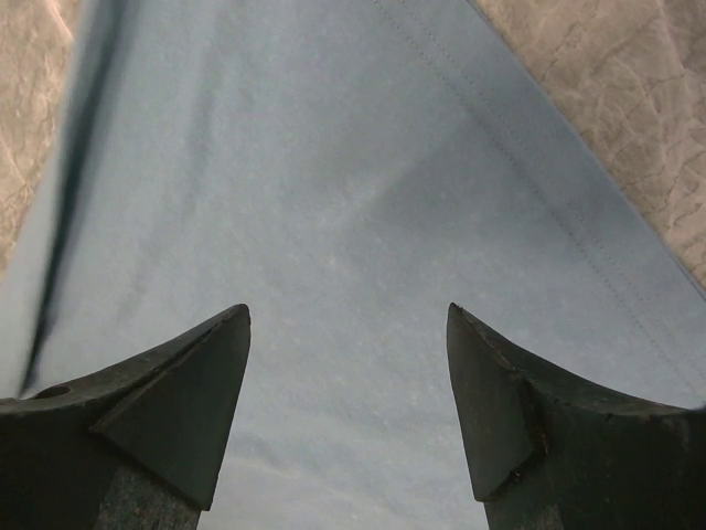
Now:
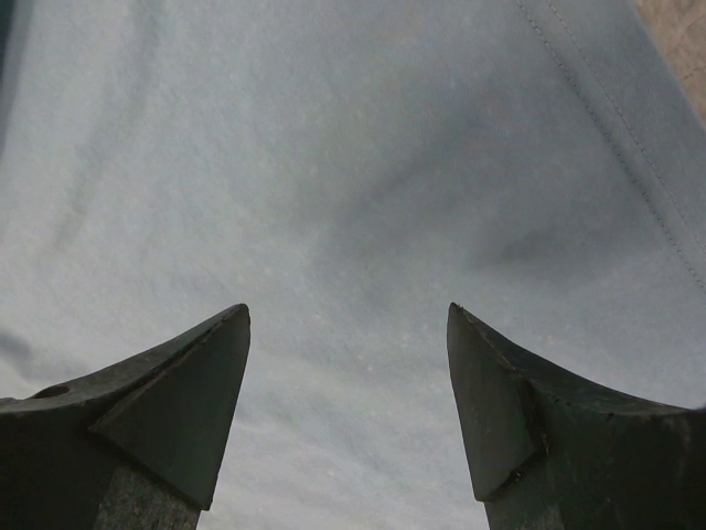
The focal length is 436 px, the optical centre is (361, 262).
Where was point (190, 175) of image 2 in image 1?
[230, 262]
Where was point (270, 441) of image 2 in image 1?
[300, 486]
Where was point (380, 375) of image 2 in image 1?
[393, 428]
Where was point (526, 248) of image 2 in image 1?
[511, 322]
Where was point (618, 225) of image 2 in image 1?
[587, 303]
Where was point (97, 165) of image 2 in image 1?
[155, 254]
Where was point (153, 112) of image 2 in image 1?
[201, 214]
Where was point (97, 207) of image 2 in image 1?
[154, 287]
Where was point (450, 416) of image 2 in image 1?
[457, 465]
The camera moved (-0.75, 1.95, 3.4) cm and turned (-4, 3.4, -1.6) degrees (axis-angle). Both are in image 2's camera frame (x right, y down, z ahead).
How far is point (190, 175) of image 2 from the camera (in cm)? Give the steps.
Match in image 1: (230, 262)
Lens distortion: small
With the camera's turn undone = (230, 262) rotated by (4, -3.4, 1.6) degrees = (201, 227)
Shift in y = 227 - 175 = 52 px
Pixels from centre = 227 - 262 = -35 px
Depth = (focal length * move down - pixels from centre * move ahead) / shift = (436 * 1.95 - (-35) * 3.4) / 52 = (850.2 - (-119)) / 52 = 969.2 / 52 = 18.6 cm
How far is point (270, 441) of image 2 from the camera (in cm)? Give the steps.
Match in image 1: (300, 486)
Lens distortion: small
With the camera's turn undone = (300, 486) rotated by (4, -3.4, 1.6) degrees = (270, 449)
Shift in y = 449 - 441 = 8 px, too small to triangulate
Depth by eye ~ 23.1 cm
